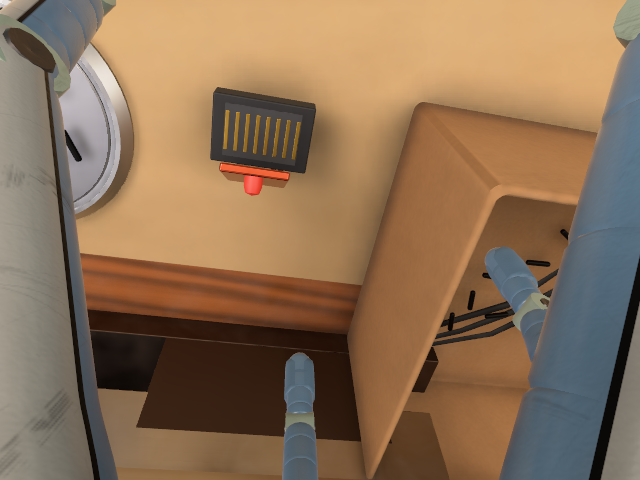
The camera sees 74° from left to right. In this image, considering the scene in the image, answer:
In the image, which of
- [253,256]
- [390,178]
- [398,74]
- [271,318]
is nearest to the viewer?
[398,74]

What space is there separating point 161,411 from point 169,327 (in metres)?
0.136

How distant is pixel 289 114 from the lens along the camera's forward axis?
0.417m

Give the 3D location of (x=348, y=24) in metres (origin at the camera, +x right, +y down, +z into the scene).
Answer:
(0.028, -0.214, 0.421)

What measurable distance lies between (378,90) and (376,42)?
4.8cm

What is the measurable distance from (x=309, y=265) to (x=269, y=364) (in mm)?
146

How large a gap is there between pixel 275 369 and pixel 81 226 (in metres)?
0.307

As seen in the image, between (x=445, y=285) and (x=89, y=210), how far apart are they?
41.7cm

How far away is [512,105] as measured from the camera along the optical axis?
472 millimetres

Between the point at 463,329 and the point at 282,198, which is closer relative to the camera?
the point at 282,198

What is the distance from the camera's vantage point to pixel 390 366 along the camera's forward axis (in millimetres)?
438

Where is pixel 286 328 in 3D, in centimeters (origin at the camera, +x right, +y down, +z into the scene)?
(-5.1, 13.4, 64.4)

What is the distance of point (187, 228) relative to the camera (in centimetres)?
53.6

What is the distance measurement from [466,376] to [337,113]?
493mm

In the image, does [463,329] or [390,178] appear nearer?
[390,178]

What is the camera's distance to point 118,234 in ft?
1.758

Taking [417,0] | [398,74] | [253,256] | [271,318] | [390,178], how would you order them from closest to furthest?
1. [417,0]
2. [398,74]
3. [390,178]
4. [253,256]
5. [271,318]

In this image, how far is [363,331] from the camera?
0.559 meters

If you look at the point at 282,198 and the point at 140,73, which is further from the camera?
the point at 282,198

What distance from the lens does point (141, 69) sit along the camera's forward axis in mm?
434

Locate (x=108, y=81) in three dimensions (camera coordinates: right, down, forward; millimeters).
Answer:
(-214, -160, 430)

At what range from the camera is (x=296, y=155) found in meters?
0.440

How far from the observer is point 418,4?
41.5cm
